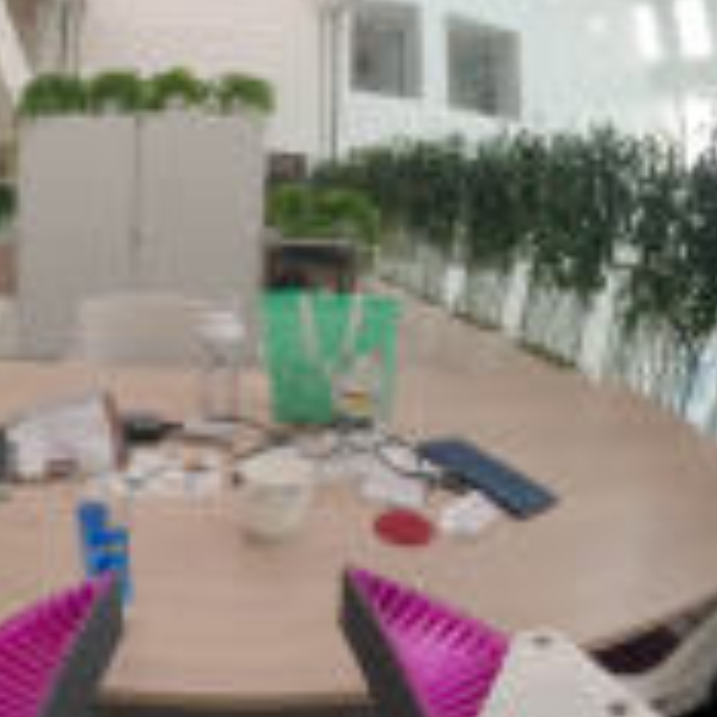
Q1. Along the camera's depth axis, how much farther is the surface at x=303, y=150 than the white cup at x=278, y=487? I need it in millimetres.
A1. Roughly 7507 millimeters

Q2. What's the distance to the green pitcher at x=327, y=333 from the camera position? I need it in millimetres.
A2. Roughly 1039 millimeters

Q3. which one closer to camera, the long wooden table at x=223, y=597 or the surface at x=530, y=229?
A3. The long wooden table at x=223, y=597

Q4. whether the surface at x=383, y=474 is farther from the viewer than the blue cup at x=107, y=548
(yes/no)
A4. Yes

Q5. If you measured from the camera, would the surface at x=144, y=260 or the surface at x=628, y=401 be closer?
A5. The surface at x=628, y=401

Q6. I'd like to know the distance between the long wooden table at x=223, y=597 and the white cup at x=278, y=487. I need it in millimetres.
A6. Roughly 153 millimeters

